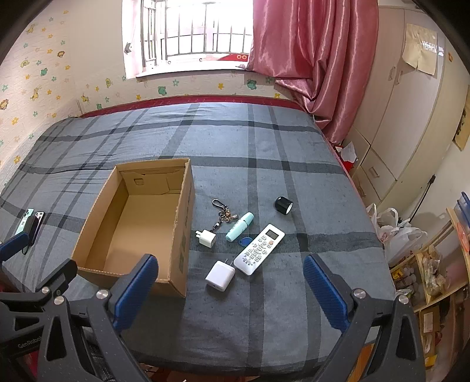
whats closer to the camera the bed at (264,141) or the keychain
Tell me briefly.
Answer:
The closer one is the keychain.
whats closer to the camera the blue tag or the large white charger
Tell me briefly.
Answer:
The closer one is the large white charger.
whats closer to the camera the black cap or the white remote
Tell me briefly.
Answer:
The closer one is the white remote.
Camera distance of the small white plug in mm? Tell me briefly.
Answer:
It's roughly 383 millimetres from the lens.
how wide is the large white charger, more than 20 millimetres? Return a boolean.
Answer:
True
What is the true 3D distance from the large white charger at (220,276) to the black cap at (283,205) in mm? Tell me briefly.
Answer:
About 234 millimetres.
